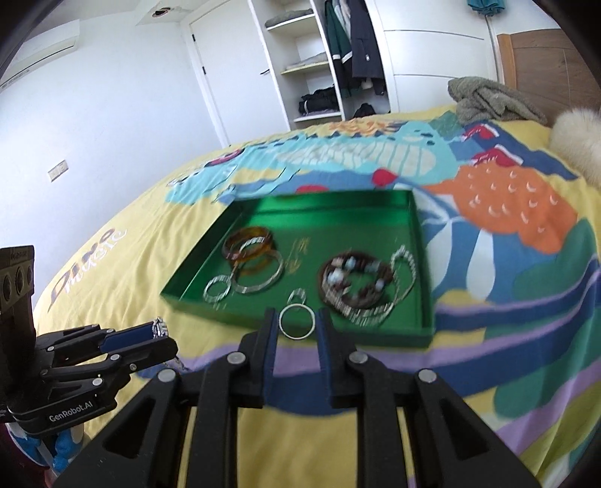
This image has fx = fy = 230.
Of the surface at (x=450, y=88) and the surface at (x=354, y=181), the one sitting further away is the surface at (x=450, y=88).
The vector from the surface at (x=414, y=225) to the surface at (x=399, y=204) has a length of 6 cm.
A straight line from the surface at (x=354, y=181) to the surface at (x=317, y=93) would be 137 cm long.
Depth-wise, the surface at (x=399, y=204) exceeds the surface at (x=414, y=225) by 4 cm.
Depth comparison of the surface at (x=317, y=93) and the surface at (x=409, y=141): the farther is the surface at (x=317, y=93).
